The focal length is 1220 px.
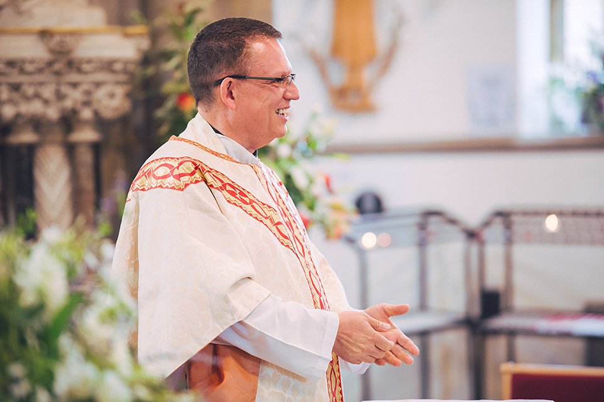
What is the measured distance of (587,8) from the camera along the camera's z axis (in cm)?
955

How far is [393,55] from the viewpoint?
995 centimetres

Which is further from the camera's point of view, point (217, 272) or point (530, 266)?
point (530, 266)

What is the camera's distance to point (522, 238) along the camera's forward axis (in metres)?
8.95

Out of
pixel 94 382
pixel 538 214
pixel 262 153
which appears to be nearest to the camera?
pixel 94 382

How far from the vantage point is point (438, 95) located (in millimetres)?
9766

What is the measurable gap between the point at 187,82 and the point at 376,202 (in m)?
4.08

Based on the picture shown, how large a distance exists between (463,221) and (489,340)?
1.21 metres

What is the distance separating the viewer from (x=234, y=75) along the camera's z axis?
10.6 ft

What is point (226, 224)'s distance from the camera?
2953 mm

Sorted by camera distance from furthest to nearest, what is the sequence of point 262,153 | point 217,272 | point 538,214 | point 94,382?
point 538,214 → point 262,153 → point 217,272 → point 94,382

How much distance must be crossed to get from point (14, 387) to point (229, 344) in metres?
1.76

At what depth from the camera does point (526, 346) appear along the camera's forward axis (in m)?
8.72

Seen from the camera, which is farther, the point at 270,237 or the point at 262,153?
the point at 262,153

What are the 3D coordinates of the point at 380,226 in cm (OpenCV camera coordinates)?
(60, 20, 937)

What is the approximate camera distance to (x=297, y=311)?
2936 mm

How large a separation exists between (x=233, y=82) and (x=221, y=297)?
28.7 inches

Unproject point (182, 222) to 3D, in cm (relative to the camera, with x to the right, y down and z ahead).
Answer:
(-28, 5, 288)

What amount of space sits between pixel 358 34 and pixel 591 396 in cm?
610

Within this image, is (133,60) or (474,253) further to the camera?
(474,253)

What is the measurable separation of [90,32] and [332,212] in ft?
4.80

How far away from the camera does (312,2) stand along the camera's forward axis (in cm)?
1017

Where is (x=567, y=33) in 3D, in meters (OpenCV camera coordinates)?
(2.07, -1.31, 9.58)
